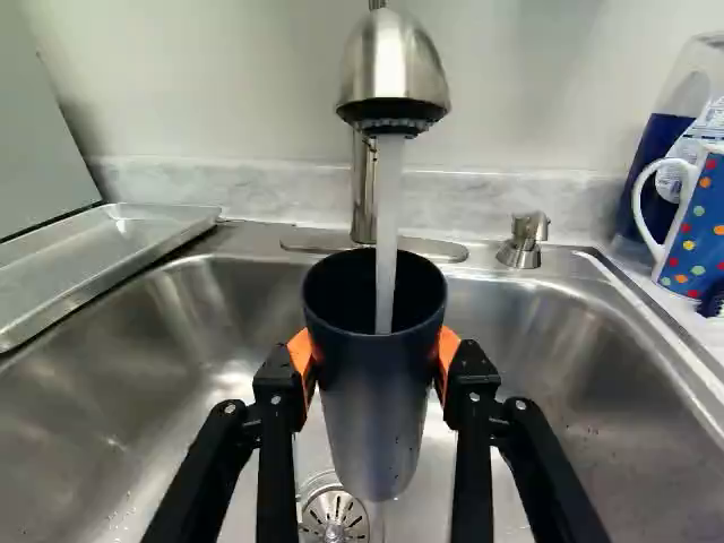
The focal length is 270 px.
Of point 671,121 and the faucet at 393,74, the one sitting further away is point 671,121.
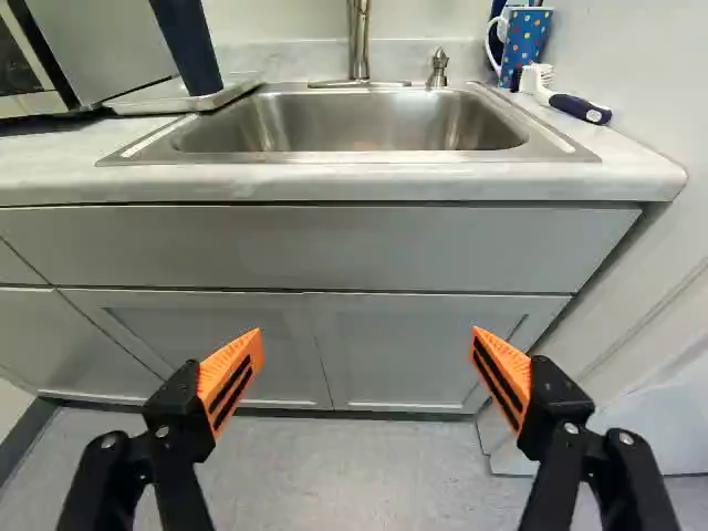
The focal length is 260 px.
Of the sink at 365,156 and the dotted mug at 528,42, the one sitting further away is the dotted mug.
